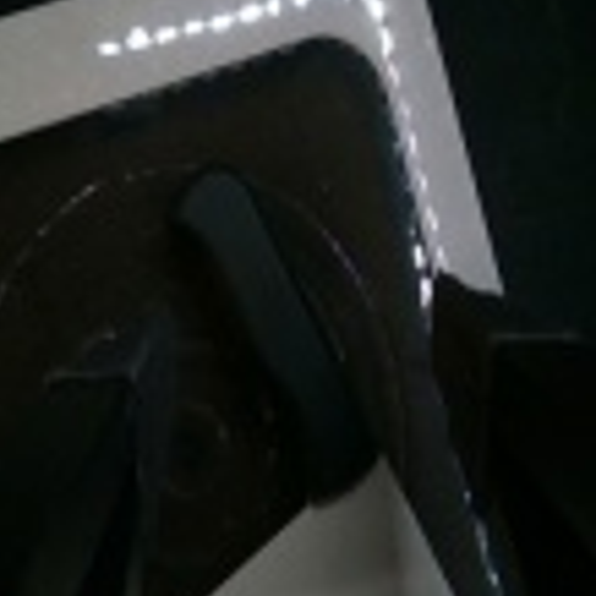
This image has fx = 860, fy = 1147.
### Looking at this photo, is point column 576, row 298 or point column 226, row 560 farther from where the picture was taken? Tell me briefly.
Point column 576, row 298.

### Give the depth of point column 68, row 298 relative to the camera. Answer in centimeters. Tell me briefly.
Depth: 18.4 centimeters.

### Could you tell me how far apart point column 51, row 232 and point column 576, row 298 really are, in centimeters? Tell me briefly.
~12.5 centimeters

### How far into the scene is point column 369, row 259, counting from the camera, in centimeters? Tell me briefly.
The camera is 19.4 centimeters from point column 369, row 259.

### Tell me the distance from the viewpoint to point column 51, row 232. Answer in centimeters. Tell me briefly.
Point column 51, row 232 sits about 18.5 centimeters away.

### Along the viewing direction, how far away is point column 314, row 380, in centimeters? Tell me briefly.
About 18.2 centimeters.

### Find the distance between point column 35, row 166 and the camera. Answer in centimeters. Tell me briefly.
It's about 18.6 centimeters away.

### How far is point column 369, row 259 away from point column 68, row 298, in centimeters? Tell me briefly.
I get 6.6 centimeters.

